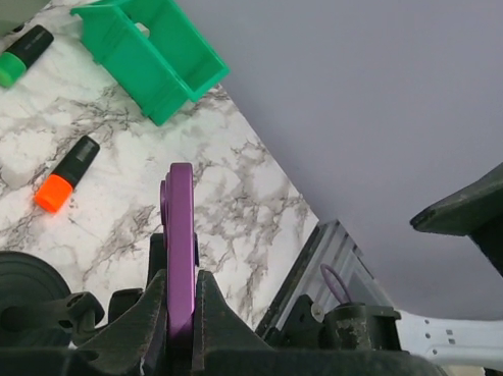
Toward the green highlighter near 14,61, does the orange highlighter near 57,188 need to move up or down in the image? up
Is the 0.06 m opening of the gripper too small for the orange highlighter near 57,188? no
answer left or right: which way must the orange highlighter near 57,188 move to be horizontally centred in the image? right
